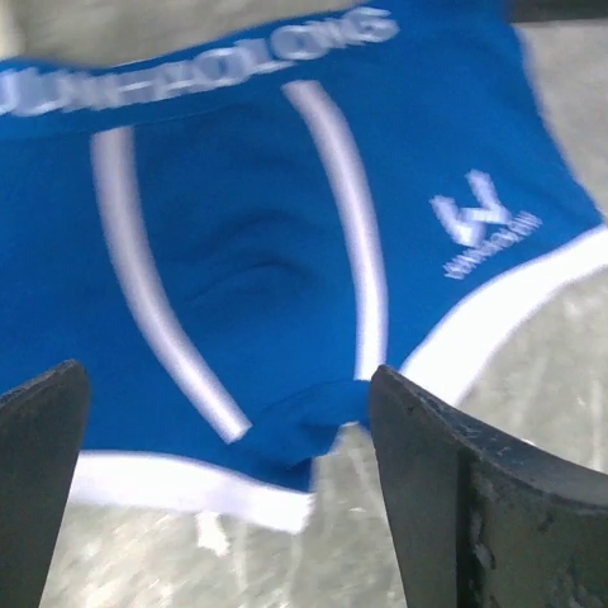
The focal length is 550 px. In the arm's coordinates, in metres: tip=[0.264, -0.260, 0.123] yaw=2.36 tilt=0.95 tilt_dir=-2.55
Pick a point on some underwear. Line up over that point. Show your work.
Underwear: at (266, 212)
Spot straight below the gripper: (177, 354)
Offset right in the image: about 0.039 m
Offset up in the image: about 0.066 m
Image right, in the arm's axes = (cos(yaw), sin(yaw)) = (cos(2.36), sin(2.36)) = (-0.710, 0.704)
Image up, in the arm's axes = (-sin(yaw), cos(yaw)) = (-0.704, -0.710)
Move = offset right * image right + offset up * image up = 0.039 * (-0.710, 0.704) + 0.066 * (-0.704, -0.710) = (-0.074, -0.019) m
New position = tip + move = (0.264, -0.260) + (-0.074, -0.019) = (0.190, -0.279) m
Length of the move = sqrt((-0.074)^2 + (-0.019)^2) = 0.076 m
Lined up before the move (within 0.02 m)? 0.076 >= 0.02, so no
